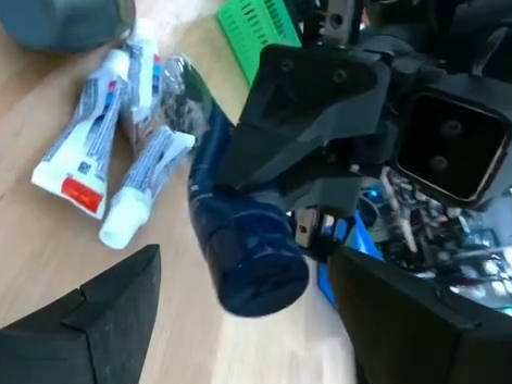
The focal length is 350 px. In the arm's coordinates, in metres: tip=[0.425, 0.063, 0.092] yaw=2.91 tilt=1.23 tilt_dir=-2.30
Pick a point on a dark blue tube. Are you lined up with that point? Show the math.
Dark blue tube: at (259, 270)
Going straight down, the gripper lands at: (243, 258)
Error right in the image ~ -0.005 m, ignoring height (the point only appears right of the landing spot because of the viewpoint)
Error up in the image ~ -0.007 m
Image right, in the arm's axes = (cos(yaw), sin(yaw)) = (cos(2.91), sin(2.91)) = (-0.973, 0.230)
Image up, in the arm's axes = (-sin(yaw), cos(yaw)) = (-0.230, -0.973)
Move = error right * image right + error up * image up = -0.005 * (-0.973, 0.230) + (-0.007) * (-0.230, -0.973) = (0.006, 0.006) m
Goal = tip + move = (0.425, 0.063) + (0.006, 0.006) = (0.431, 0.069) m
Length of the move = sqrt(0.006**2 + 0.006**2) = 0.008 m
Lined up (within 0.02 m)? 0.008 < 0.02, so yes
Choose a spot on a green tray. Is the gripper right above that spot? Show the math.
Green tray: at (254, 20)
Going straight down, the gripper lands at: (243, 258)
Error right in the image ~ 0.100 m
Error up in the image ~ 0.329 m
Image right, in the arm's axes = (cos(yaw), sin(yaw)) = (cos(2.91), sin(2.91)) = (-0.973, 0.230)
Image up, in the arm's axes = (-sin(yaw), cos(yaw)) = (-0.230, -0.973)
Move = error right * image right + error up * image up = 0.100 * (-0.973, 0.230) + 0.329 * (-0.230, -0.973) = (-0.173, -0.297) m
Goal = tip + move = (0.425, 0.063) + (-0.173, -0.297) = (0.252, -0.234) m
Length of the move = sqrt((-0.173)**2 + (-0.297)**2) = 0.344 m
Lined up (within 0.02 m)? 0.344 >= 0.02, so no
